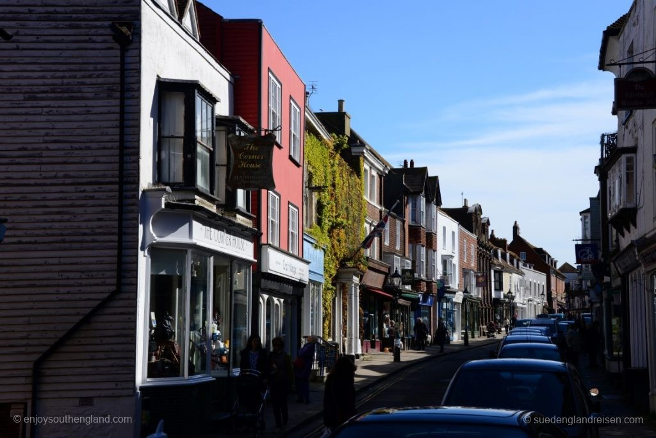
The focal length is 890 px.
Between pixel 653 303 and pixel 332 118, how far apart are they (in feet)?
76.1

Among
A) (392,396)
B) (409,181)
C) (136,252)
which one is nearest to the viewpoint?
(136,252)

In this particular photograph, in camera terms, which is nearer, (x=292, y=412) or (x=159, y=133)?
(x=159, y=133)

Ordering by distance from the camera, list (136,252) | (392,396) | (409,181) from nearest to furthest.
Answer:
1. (136,252)
2. (392,396)
3. (409,181)

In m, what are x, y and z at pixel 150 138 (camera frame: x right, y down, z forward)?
(-3.30, -1.49, 16.55)

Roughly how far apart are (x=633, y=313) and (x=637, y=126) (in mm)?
5803

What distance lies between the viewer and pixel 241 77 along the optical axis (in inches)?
912

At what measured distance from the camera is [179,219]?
55.2ft

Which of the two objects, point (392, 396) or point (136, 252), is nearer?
point (136, 252)

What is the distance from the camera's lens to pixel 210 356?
18562mm

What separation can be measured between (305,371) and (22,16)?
37.2 feet

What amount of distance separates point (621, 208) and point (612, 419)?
6.87 m

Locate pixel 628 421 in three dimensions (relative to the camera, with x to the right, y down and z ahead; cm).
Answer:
(656, 440, 1936)

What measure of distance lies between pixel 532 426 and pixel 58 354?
37.8 feet

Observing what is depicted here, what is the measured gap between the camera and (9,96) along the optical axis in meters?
16.1

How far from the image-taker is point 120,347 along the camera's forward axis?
1572 cm

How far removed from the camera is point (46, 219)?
1597 cm

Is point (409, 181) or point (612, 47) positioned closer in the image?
point (612, 47)

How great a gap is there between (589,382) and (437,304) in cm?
3525

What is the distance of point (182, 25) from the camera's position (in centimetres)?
1836

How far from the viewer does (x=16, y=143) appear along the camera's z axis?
16.0 metres

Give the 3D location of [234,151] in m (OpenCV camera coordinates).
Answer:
(-1.99, -1.45, 19.00)

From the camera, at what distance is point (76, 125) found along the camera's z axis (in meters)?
16.1
